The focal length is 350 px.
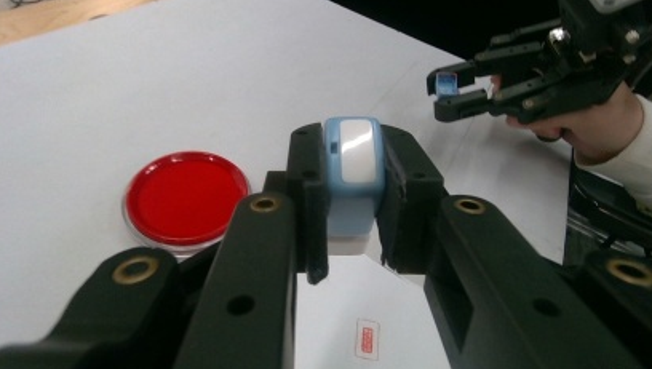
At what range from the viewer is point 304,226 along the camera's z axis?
8.6 centimetres

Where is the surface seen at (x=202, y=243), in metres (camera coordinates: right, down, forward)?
(-0.074, 0.035, 0.207)

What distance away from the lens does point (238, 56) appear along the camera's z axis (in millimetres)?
364

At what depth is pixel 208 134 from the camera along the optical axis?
11.10 inches

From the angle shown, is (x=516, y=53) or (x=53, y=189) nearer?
(x=53, y=189)

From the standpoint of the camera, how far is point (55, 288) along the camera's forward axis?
185 mm

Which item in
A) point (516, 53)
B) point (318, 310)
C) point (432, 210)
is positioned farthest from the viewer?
point (516, 53)

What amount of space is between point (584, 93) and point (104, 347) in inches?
12.23

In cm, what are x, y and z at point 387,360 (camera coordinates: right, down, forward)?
(3.5, 9.9, 19.4)

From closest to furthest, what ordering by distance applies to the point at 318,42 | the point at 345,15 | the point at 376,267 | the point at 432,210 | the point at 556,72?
the point at 432,210 < the point at 376,267 < the point at 556,72 < the point at 318,42 < the point at 345,15

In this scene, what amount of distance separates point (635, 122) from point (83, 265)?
403 millimetres

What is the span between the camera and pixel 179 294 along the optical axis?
0.064 metres

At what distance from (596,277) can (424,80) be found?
38.2cm

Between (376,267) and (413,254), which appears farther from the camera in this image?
(376,267)

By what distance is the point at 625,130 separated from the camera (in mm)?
276

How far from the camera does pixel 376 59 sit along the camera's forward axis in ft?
1.374

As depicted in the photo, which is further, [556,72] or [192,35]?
[192,35]

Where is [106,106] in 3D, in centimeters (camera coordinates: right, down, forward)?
(-17.8, -6.4, 27.9)

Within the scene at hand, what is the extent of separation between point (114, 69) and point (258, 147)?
15.6cm

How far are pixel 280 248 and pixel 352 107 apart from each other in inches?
11.66

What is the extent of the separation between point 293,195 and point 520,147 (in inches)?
13.62

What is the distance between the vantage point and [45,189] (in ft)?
0.727

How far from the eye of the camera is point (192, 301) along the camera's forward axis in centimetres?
6.8
